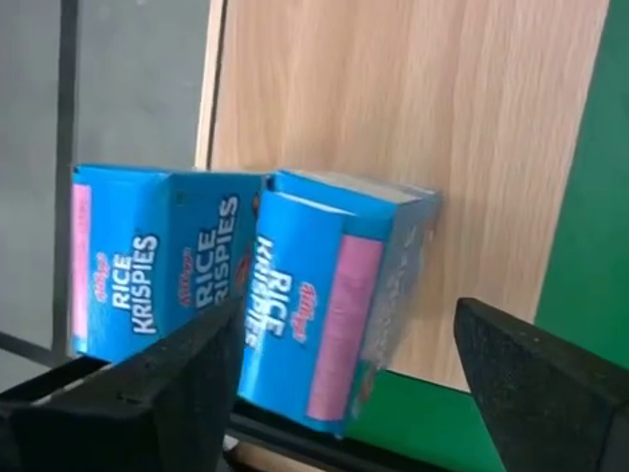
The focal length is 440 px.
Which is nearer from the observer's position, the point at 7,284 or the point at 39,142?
the point at 39,142

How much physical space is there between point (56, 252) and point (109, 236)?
5.148 ft

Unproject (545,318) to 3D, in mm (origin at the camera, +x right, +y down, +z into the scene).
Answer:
(137, 49, 256)

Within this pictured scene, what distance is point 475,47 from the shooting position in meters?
0.21

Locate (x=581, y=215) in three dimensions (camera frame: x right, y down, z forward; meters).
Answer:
(0.150, -0.012, 0.243)

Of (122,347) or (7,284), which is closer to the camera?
(122,347)

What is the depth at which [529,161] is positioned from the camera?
212 mm

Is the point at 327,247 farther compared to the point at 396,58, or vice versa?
the point at 396,58

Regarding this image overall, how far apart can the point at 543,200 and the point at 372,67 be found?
0.361 ft

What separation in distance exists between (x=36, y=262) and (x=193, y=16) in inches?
39.63

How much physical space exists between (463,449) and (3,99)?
1778 millimetres

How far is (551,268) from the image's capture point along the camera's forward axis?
25.1 cm

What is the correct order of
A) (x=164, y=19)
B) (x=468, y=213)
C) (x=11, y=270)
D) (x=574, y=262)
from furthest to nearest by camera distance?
(x=11, y=270)
(x=164, y=19)
(x=574, y=262)
(x=468, y=213)

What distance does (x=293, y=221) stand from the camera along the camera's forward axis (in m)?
0.14

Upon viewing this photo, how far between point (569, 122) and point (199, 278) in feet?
0.60

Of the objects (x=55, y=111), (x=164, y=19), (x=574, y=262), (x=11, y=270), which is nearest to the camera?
(x=574, y=262)

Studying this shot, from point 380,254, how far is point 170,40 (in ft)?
4.29

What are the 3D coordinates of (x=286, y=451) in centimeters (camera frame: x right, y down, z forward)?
(-2.0, 15.5, 31.0)

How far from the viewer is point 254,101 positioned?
0.25 m

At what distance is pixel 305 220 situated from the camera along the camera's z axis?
5.34 inches

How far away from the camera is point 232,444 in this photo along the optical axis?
333 mm

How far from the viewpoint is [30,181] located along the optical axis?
1.48 m

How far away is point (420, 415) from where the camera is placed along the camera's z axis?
0.938 feet
